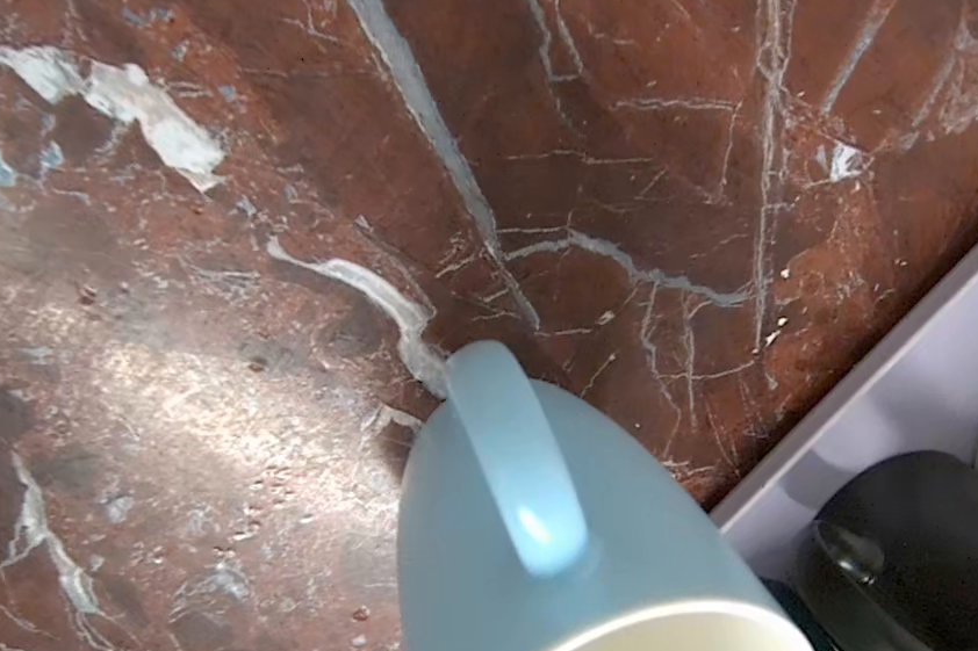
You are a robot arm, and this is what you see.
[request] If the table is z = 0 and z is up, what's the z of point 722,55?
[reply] Roughly 0.0 cm.
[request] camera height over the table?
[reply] Roughly 19.3 cm.
